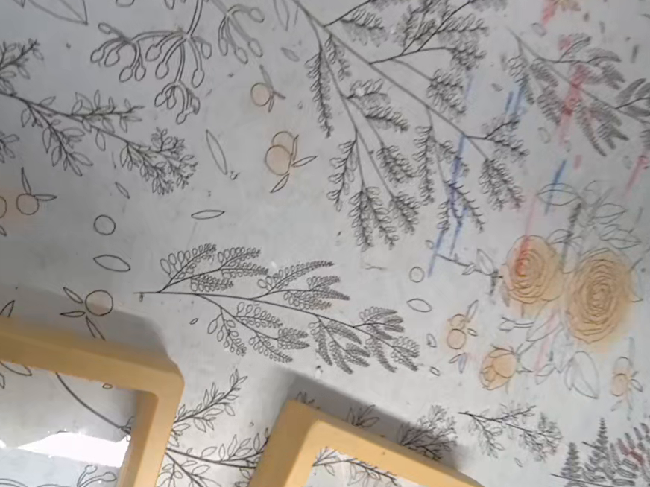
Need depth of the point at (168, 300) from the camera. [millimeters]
156
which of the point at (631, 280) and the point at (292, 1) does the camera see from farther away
point at (631, 280)
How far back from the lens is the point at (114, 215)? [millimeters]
145
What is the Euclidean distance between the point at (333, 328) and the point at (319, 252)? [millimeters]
27
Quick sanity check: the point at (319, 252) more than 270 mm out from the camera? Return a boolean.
False
